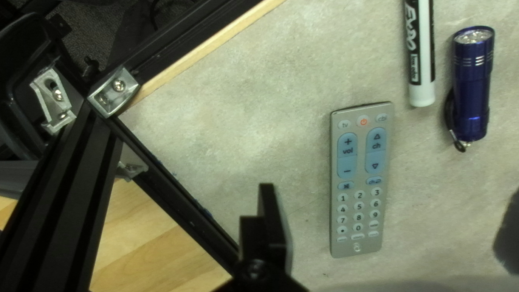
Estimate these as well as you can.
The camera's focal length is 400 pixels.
Operator: Length of the blue flashlight at pixel <466, 102> (longest side)?
Robot: 10 centimetres.
Operator: How far should the jaws open to grab the remote control at pixel <360, 122>?
Robot: 5 centimetres.
Operator: From this vantage point, how far off is the marker at pixel <421, 3>?
Robot: 26 centimetres.
Operator: The remote control at pixel <360, 122> is how far from the blue flashlight at pixel <466, 102>?
Robot: 8 centimetres.
Operator: Find the depth of the blue flashlight at pixel <466, 102>.
Robot: 31 centimetres.
